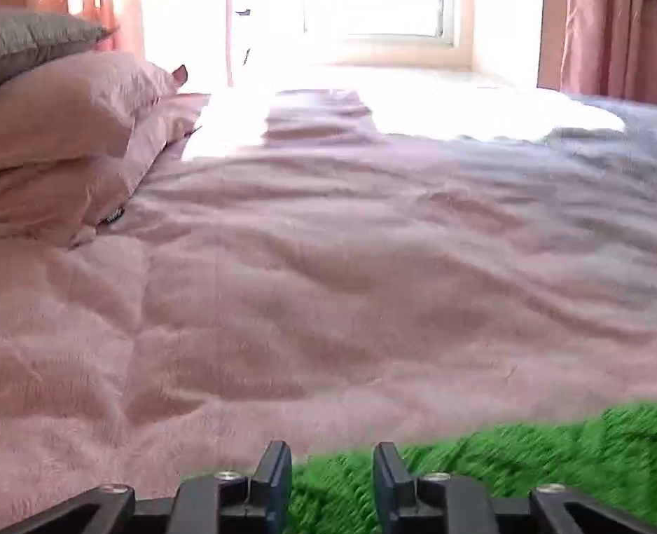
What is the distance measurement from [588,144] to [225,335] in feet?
2.443

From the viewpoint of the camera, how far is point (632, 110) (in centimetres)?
108.4

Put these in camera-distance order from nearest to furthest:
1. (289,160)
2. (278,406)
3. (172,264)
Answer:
(278,406) → (172,264) → (289,160)

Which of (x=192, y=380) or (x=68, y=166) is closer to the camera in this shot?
(x=192, y=380)

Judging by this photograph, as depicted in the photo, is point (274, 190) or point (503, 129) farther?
point (503, 129)

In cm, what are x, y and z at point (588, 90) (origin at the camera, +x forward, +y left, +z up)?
(170.5, -95.9, 68.4)

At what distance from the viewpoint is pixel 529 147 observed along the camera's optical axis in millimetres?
758

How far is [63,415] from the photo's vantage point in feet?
0.912

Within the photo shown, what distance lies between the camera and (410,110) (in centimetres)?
97.5

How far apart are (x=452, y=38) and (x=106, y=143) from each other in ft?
7.663

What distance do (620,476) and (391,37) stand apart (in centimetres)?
257.2

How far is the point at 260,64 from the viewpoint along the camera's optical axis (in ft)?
7.593

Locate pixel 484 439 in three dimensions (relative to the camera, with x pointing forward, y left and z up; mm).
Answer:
(213, -69, -74)

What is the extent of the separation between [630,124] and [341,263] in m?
0.903

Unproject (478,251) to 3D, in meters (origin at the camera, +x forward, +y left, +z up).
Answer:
(0.448, -0.131, 0.015)

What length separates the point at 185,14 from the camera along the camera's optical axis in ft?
4.867

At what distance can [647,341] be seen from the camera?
31.8cm

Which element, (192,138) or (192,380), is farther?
(192,138)

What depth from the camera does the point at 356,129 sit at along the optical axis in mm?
839

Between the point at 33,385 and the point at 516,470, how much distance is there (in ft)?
0.944

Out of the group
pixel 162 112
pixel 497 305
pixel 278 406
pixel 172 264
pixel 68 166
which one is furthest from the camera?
pixel 162 112

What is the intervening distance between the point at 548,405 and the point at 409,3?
2533 millimetres

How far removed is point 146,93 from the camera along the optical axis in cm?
69.3
